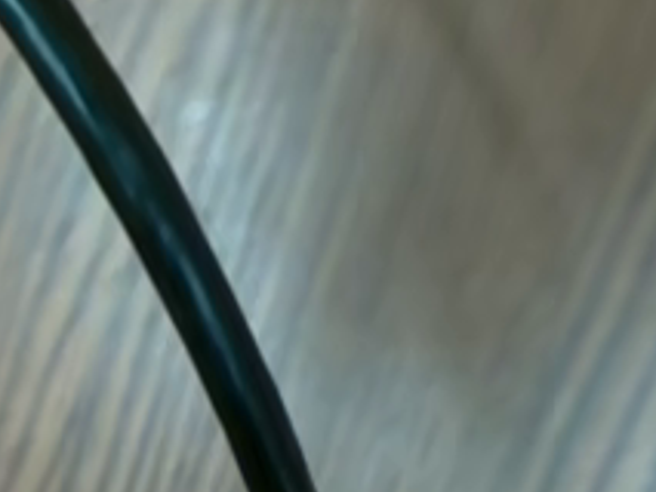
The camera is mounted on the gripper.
Query: Report the depth value at the point at (x=386, y=244). Roughly is fine.
Result: 210 mm
Query: what is distance of the point at (x=303, y=422) to the camera
Roughly is fine.
Result: 217 mm
Query: How far are the point at (x=303, y=422) and the point at (x=81, y=198) from each other? Roughly is fine.
Result: 67 mm
Query: how far apart the point at (x=72, y=324) and the point at (x=386, y=244)
Roughly is fine.
Result: 70 mm
Query: Taking 100 mm as the threshold, is the point at (x=81, y=198) beyond it from the camera? Return a boolean.
Result: true
Query: From where this photo was taken, how far away is the point at (x=124, y=385)? Roughly is fine.
Result: 219 mm
Query: How far is the point at (x=124, y=385) located from the point at (x=13, y=59)? Roughly is fine.
Result: 73 mm
